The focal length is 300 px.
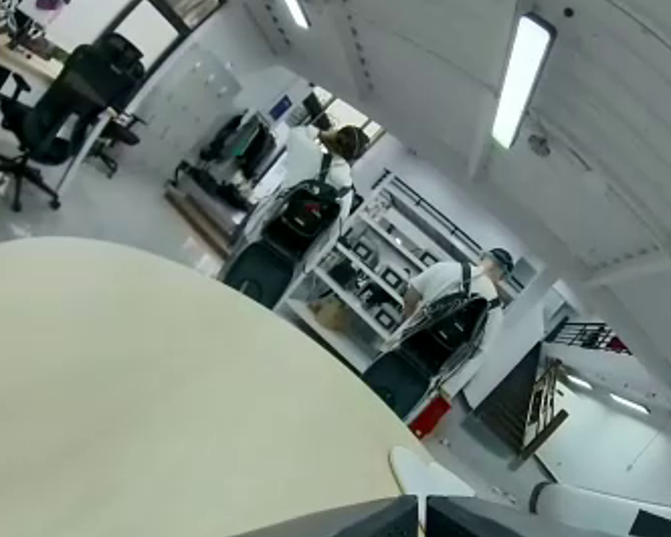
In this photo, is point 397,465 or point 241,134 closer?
point 397,465

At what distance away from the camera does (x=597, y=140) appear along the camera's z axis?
70.60 inches

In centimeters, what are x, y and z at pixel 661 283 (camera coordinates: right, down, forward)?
(307.3, -6.8, 193.6)

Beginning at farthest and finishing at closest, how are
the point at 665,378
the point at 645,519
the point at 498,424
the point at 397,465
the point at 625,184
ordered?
the point at 498,424
the point at 665,378
the point at 625,184
the point at 397,465
the point at 645,519

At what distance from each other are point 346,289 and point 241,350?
3.07 m

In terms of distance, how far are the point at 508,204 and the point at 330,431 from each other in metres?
3.92

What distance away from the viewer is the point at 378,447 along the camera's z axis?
61.6 cm

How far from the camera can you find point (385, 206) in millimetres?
3710

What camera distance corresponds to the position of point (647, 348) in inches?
101.42

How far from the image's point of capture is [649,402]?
3.28 meters

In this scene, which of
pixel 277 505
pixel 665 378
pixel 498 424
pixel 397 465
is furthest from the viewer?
pixel 498 424

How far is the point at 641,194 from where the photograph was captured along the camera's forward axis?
1.68 metres

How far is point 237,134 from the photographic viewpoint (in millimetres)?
5368

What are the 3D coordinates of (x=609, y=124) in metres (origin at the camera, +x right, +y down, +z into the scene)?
(1.782, -1.162, 1.601)

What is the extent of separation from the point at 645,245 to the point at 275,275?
3.08 meters

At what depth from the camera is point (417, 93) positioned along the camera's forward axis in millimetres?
3534

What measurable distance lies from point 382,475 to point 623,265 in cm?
331.8

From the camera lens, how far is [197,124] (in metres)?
4.70

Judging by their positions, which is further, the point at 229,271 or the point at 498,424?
the point at 498,424

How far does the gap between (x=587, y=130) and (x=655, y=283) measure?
5.751 ft

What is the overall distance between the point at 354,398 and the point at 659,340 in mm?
4286

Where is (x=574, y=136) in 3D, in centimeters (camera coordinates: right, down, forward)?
(179.0, -118.9, 197.9)

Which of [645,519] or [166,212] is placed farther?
[166,212]
